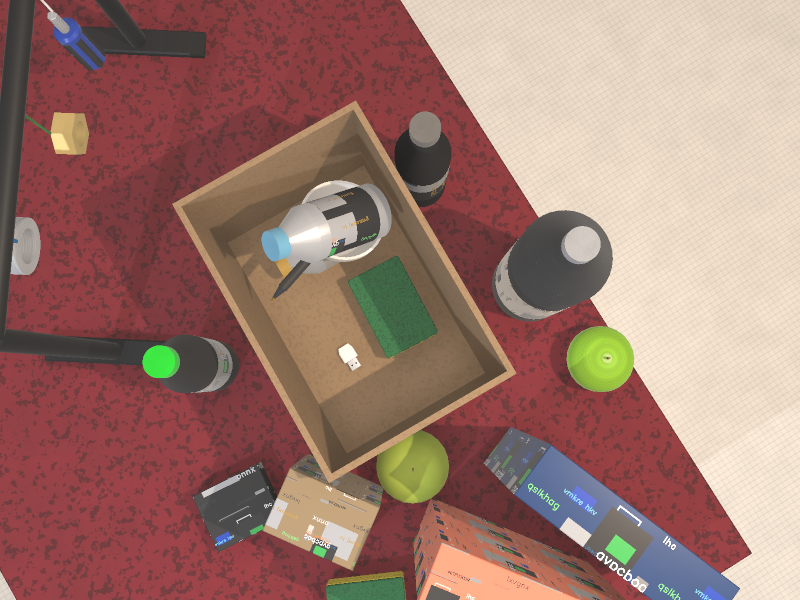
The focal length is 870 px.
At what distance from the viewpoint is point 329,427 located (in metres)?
0.989

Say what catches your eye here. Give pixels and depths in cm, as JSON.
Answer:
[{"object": "box", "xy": [237, 506], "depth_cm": 98.3}, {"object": "USB stick", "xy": [349, 356], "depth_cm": 101.6}]

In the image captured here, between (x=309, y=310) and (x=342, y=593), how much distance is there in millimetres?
323

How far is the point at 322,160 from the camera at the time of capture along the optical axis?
93.1 centimetres

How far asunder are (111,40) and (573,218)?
620 millimetres

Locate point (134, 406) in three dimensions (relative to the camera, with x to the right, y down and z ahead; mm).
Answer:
(-312, 125, 1022)

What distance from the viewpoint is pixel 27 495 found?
101.3 cm

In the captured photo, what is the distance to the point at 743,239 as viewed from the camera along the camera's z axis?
1.772 metres

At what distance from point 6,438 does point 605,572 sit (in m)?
0.715

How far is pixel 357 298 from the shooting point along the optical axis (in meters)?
1.001

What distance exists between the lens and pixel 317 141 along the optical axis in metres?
0.861

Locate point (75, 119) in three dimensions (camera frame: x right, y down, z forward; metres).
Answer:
(-0.306, -0.170, 0.819)

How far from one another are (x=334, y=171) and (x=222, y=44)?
22.6cm

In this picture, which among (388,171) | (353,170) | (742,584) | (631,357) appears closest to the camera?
(388,171)

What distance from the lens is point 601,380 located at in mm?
961

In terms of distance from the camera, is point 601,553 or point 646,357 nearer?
point 601,553

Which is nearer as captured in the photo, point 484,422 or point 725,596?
point 725,596

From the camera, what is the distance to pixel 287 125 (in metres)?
1.053
